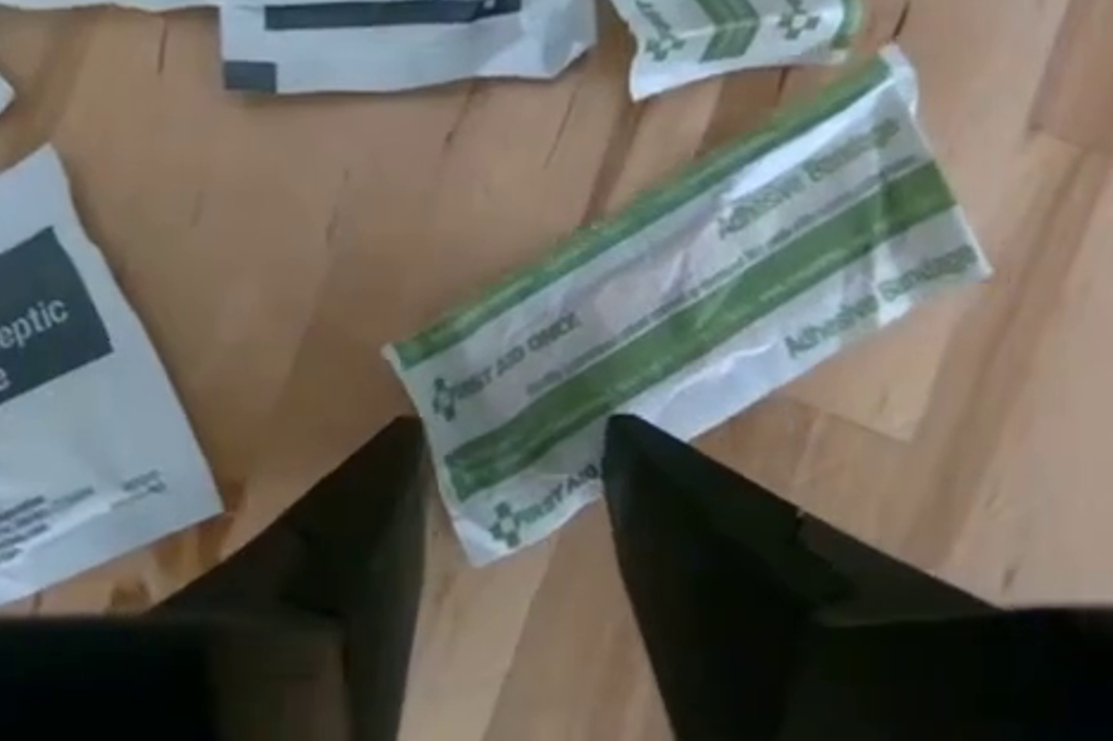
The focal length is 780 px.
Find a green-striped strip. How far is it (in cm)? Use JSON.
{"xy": [706, 308], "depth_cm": 9.6}
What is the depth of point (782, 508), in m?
0.075
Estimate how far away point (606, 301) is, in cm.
9.5
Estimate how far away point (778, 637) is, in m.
0.062
